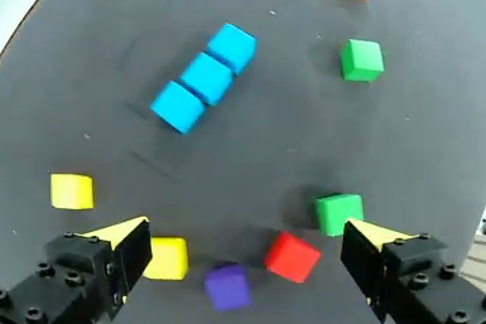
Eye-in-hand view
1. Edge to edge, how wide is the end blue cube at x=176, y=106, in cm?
3.8 cm
